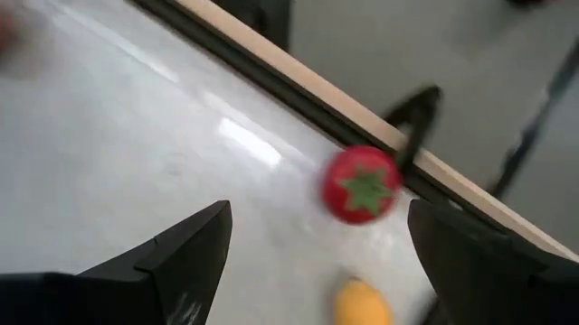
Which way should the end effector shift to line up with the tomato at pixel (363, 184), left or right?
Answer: I'm going with right.
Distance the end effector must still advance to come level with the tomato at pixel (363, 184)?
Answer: 12.2 centimeters.
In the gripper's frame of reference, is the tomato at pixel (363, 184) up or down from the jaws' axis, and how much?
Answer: Shift 4.4 centimeters down.
